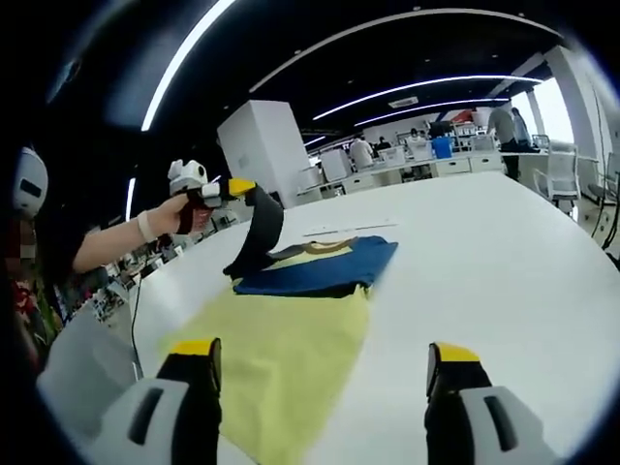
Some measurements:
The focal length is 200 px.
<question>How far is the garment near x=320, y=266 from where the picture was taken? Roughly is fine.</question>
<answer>38 centimetres</answer>
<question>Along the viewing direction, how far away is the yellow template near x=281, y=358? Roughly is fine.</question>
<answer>20 centimetres</answer>
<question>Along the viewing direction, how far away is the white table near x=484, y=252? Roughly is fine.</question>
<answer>24 centimetres</answer>
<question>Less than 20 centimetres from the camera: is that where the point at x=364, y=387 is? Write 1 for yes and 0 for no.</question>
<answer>1</answer>
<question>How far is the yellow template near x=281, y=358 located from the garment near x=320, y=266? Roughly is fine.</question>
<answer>21 centimetres</answer>
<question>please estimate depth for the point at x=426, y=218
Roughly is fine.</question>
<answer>44 centimetres</answer>
